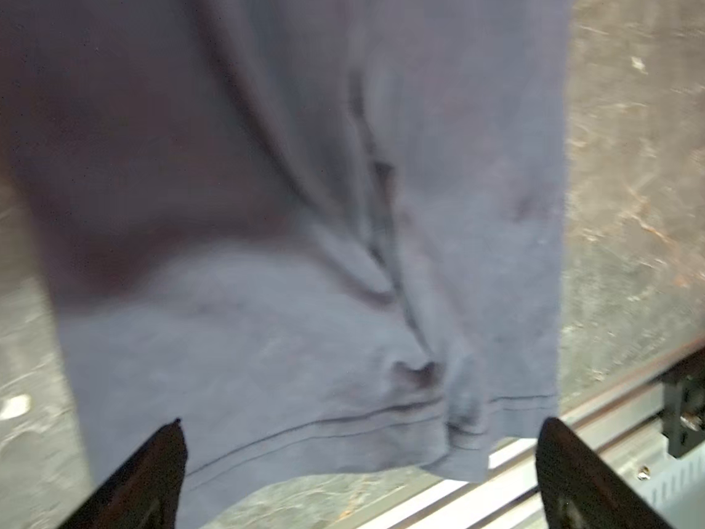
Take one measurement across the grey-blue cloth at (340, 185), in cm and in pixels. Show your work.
Real size ≈ 23.9 cm
Opposite edges: (18, 185), (562, 185)
Size in pixels = 562 - 18 = 544 px
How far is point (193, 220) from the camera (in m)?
0.155
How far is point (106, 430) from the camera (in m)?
0.160
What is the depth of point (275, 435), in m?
0.187
